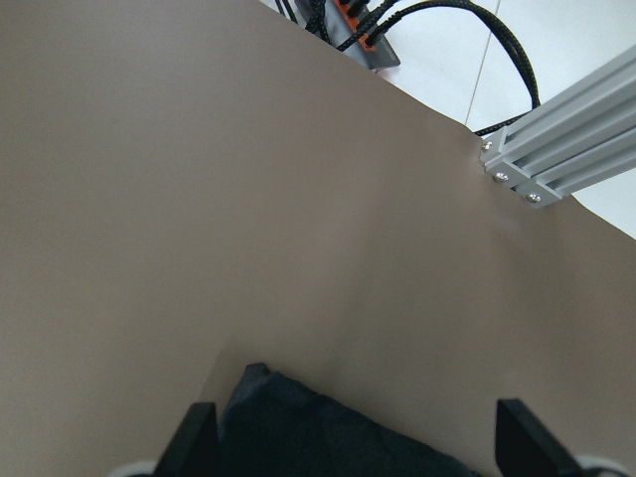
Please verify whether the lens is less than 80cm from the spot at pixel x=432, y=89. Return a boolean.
True
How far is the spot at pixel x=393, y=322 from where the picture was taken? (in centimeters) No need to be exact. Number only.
29
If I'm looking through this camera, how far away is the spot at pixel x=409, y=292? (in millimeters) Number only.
305
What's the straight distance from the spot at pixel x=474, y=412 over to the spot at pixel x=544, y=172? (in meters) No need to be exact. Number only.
0.18
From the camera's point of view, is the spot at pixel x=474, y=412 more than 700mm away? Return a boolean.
False
